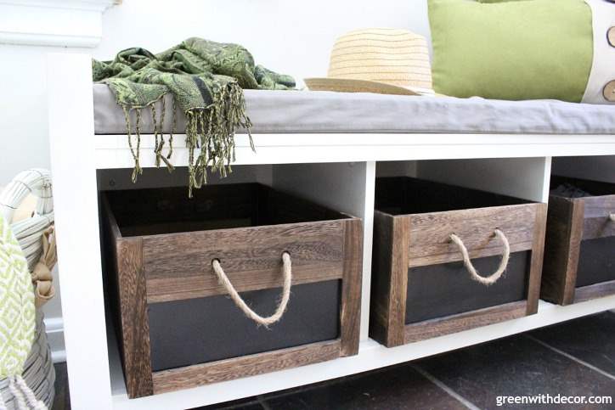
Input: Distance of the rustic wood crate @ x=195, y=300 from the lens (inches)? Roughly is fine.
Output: 38 in
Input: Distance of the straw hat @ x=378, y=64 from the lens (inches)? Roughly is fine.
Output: 54 in
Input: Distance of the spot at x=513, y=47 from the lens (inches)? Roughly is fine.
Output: 58 in
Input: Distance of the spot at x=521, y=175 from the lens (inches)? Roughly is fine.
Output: 49 in
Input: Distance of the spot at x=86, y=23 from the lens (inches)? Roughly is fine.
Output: 51 in
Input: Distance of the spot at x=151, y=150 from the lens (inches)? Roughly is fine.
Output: 37 in
